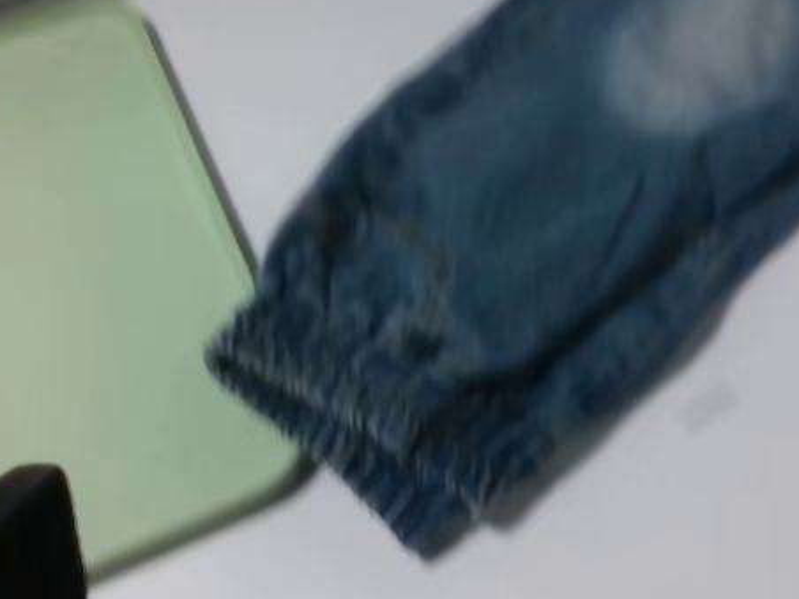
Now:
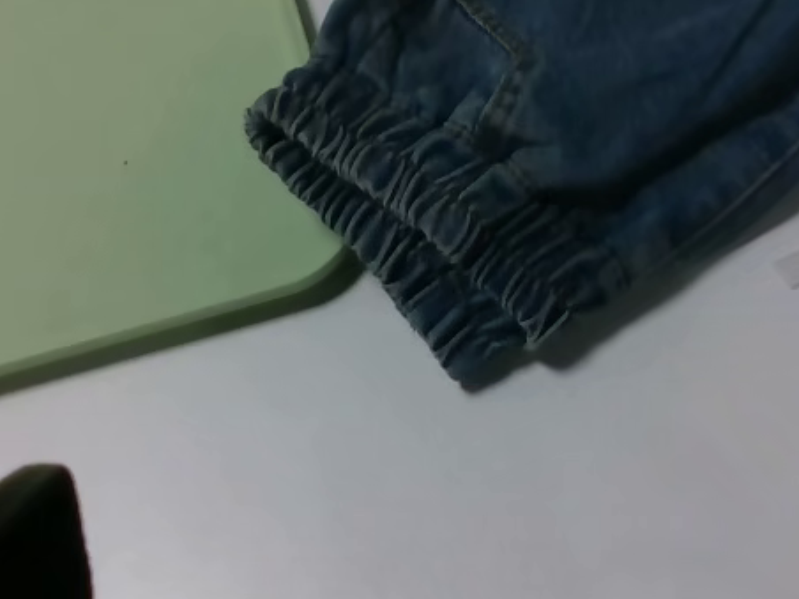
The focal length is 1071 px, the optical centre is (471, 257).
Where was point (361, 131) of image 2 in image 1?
[305, 350]
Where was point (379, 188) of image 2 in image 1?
[327, 398]
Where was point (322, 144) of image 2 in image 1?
[273, 367]
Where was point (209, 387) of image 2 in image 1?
[195, 591]
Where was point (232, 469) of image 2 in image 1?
out of view
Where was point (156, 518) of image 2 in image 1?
out of view
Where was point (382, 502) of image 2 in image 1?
out of view
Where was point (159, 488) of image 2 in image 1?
out of view
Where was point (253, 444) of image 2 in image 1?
out of view
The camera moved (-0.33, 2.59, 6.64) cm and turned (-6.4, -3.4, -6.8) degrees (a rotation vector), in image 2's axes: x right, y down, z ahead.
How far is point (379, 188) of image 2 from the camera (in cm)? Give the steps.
Same point in image 1: (327, 398)
Lens distortion: small
With the camera's turn undone = (327, 398) rotated by (6.4, 3.4, 6.8) degrees = (384, 263)
Disparity in y = 263 - 188 = 75 px
Pixels from centre = 263 - 257 = 6 px
Depth = (focal length * move down - pixels from centre * move ahead) / disparity = (1071 * 2.59 - 6 * 6.64) / 75 = (2773.89 - 39.84) / 75 = 2734.05 / 75 = 36.5 cm
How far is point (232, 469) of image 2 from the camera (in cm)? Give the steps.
Same point in image 1: out of view, so can't triangulate
Estimated depth ≈ 36.8 cm
